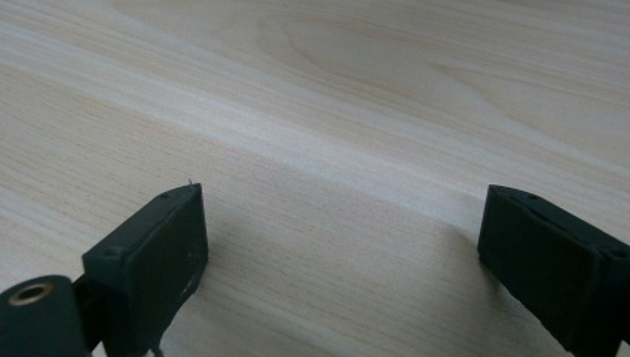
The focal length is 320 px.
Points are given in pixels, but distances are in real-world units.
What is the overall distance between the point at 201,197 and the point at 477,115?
0.107 m

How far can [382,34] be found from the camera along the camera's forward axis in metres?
0.149

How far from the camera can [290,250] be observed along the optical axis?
3.98 inches

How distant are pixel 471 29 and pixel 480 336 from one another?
132 millimetres

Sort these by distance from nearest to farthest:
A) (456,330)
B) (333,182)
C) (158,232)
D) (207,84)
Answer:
1. (158,232)
2. (456,330)
3. (333,182)
4. (207,84)

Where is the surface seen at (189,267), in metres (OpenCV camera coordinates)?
(-0.029, 0.021, 0.075)

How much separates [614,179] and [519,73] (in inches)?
2.13

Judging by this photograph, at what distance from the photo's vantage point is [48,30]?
150 millimetres

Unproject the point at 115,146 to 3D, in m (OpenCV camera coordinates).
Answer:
(-0.074, -0.012, 0.119)

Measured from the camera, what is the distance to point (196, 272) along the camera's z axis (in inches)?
3.47

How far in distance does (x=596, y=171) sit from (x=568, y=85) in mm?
42

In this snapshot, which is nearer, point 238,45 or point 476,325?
point 476,325

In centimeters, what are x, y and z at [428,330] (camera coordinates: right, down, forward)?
(3.2, 4.3, 9.0)

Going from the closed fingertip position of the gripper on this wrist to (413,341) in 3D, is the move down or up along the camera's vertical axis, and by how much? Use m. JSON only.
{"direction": "down", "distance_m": 0.039}

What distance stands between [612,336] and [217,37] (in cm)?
16.3

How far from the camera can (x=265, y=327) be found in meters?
0.090

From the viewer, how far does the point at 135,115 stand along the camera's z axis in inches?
4.97

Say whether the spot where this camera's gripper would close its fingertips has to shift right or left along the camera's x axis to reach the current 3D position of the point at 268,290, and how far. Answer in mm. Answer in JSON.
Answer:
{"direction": "left", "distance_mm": 22}

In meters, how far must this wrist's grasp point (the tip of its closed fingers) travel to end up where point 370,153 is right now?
0.020

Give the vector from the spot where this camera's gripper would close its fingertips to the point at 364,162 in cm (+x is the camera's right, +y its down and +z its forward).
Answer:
(0.9, -1.2, 0.4)

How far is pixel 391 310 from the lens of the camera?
0.093 metres

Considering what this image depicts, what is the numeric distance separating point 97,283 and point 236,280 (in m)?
0.047

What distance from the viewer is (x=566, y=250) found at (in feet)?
0.209

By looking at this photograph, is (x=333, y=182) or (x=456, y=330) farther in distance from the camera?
(x=333, y=182)

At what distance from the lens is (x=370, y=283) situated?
9.6 centimetres

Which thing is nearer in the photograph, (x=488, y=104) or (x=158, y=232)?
(x=158, y=232)

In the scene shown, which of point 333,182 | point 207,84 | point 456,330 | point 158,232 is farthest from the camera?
point 207,84
